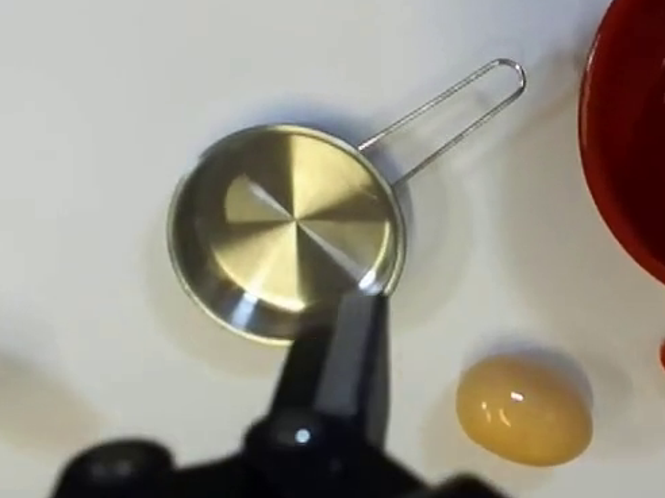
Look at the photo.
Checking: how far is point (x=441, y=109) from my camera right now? 42.3 centimeters
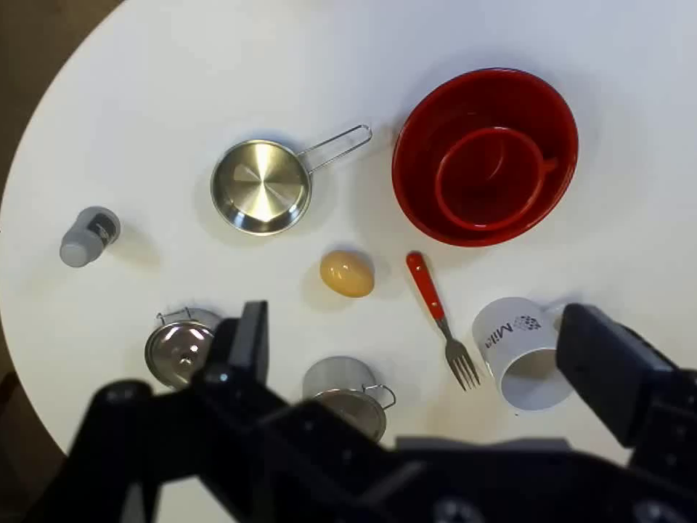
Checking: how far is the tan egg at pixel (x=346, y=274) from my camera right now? 55.7 centimeters
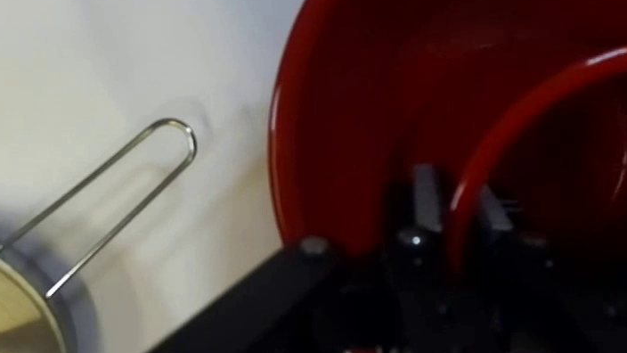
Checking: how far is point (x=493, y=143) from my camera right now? 13.5 centimeters
